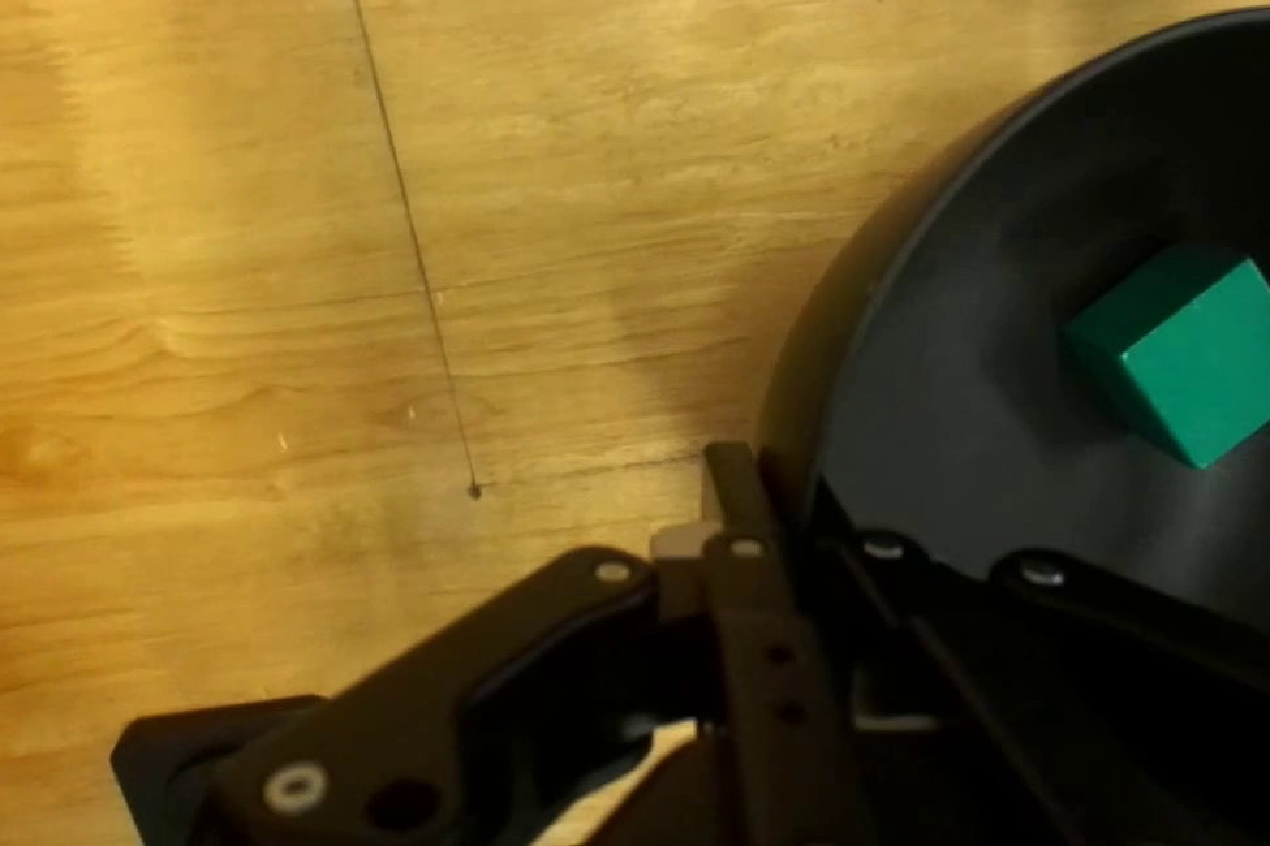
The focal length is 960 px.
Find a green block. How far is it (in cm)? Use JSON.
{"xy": [1223, 366], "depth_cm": 19.2}
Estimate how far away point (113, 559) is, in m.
0.278
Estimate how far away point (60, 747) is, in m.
0.300
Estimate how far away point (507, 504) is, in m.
0.278
